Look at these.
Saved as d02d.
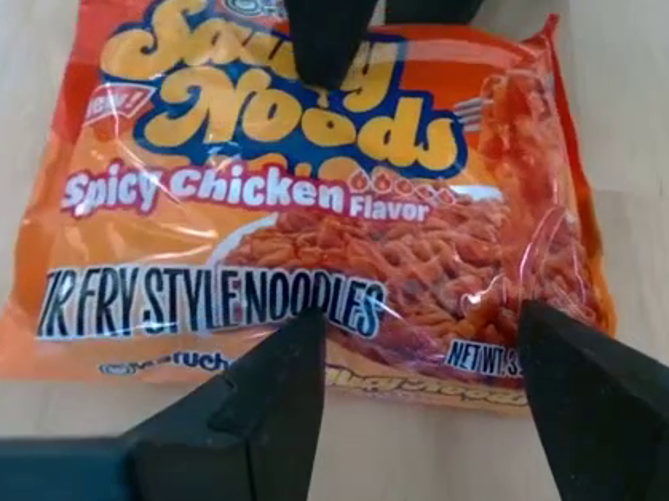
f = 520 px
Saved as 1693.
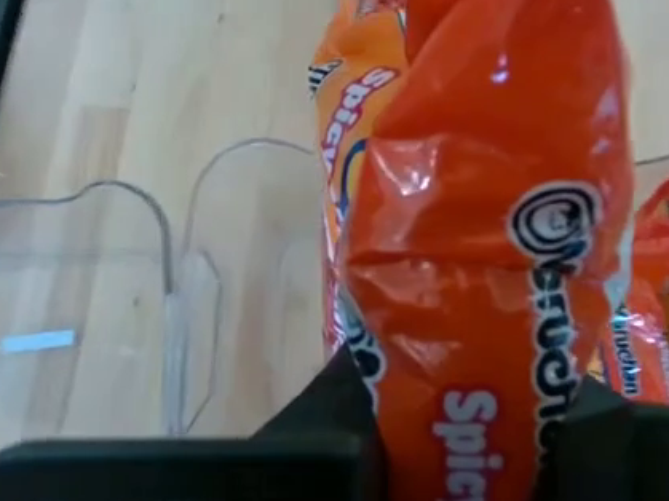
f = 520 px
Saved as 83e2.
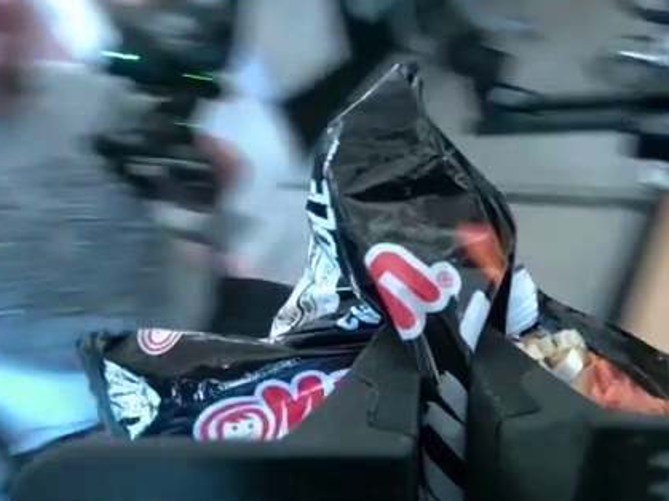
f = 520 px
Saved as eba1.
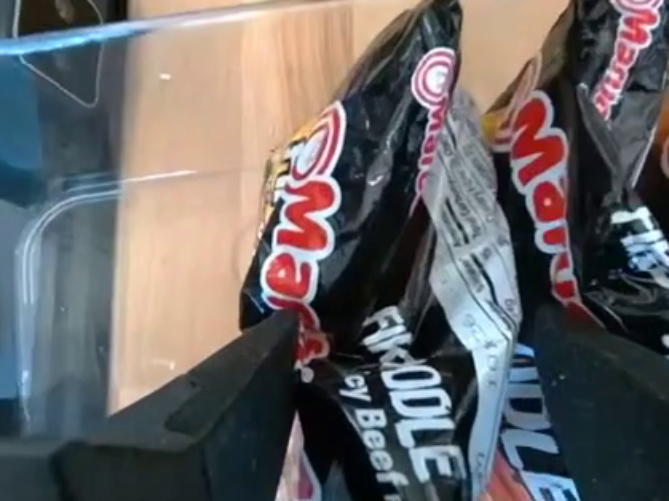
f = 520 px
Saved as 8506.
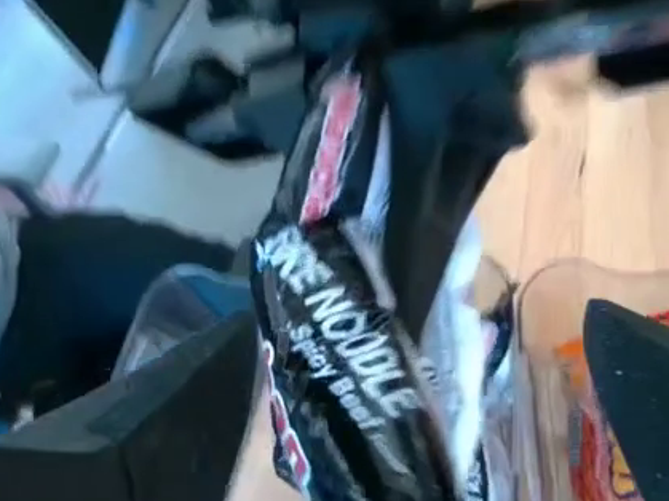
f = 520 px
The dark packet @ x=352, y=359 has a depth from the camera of 11.0 cm.
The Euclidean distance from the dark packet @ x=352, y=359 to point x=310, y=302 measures 1.6 cm.
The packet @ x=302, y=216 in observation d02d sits 11.2 cm from the camera.
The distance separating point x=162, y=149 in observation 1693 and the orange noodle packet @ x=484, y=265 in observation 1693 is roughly 30.9 cm.
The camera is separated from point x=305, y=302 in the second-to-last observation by 10.0 cm.
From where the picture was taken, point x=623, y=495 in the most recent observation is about 24.3 cm away.
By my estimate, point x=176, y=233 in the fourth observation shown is 19.6 cm from the camera.
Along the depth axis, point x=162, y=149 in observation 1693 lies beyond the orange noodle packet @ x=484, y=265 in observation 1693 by 27.5 cm.
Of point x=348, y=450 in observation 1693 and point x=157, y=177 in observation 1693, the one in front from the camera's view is point x=348, y=450 in observation 1693.
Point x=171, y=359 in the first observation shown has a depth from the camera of 11.3 cm.
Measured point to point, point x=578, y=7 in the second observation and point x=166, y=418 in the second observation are 29.4 cm apart.
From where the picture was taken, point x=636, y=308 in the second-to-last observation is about 9.0 cm away.
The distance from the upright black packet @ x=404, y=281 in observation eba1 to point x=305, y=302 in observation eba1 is 1.9 cm.
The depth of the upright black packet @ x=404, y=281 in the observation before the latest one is 9.8 cm.
